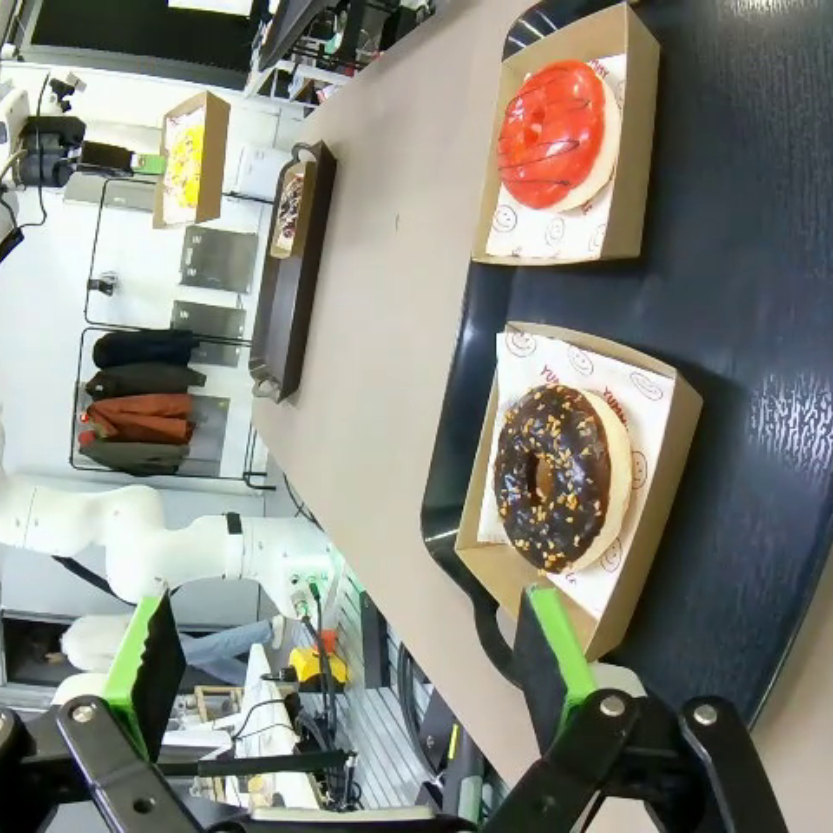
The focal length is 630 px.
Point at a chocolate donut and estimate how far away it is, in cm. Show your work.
Position in the image: (564, 452)
Edges: (553, 572), (570, 387)
Apparent size = √((570 − 553)² + (572 − 387)²) = 186 px
Physical size ≈ 9.1 cm
Distance = focal length × physical size ÷ apparent size = 630 × 9.1 ÷ 186 = 30.8 cm
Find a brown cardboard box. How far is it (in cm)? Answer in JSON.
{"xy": [615, 30], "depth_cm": 26.6}
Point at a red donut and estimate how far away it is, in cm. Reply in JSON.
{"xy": [552, 131], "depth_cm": 30.7}
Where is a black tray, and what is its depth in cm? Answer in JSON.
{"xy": [754, 290], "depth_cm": 22.1}
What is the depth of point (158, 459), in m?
4.19
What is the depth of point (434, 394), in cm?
50.7
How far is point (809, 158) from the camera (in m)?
0.19
